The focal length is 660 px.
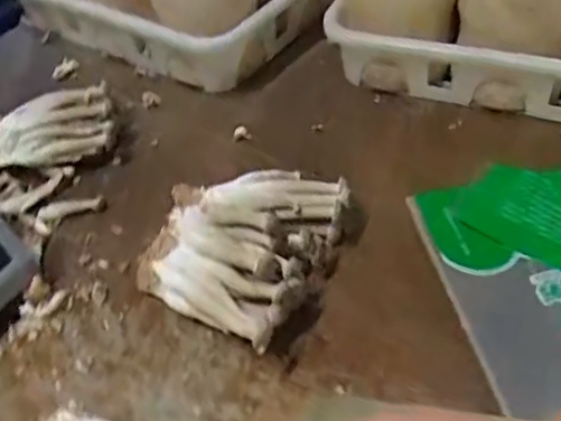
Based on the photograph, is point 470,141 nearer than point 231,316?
No

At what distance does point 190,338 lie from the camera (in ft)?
1.971

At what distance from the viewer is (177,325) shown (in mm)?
609

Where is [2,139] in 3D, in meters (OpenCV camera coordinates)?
(-0.314, -0.080, 0.748)

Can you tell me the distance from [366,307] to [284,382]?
109 mm

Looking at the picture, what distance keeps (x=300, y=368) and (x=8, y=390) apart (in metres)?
0.260

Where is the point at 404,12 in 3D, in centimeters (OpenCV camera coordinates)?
(14.2, -22.6, 76.4)

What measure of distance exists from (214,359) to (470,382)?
0.723 ft

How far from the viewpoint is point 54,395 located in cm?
57.6

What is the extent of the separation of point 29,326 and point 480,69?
1.827 ft

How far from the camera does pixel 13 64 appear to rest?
1.008 meters

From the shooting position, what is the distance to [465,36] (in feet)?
2.548

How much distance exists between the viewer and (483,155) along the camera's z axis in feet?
2.727

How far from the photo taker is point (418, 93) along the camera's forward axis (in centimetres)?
82.3

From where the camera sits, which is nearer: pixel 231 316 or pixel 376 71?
pixel 231 316

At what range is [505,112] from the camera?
782mm

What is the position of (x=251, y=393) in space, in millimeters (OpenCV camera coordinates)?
(-25, 156, 560)

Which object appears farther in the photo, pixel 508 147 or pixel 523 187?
pixel 508 147

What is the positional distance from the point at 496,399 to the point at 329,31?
0.466 metres

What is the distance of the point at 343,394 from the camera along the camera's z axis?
546 mm

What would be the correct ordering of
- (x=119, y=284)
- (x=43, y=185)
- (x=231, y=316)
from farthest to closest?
(x=43, y=185)
(x=119, y=284)
(x=231, y=316)

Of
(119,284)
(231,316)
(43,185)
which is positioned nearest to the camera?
(231,316)

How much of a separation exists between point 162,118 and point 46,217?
20.2cm
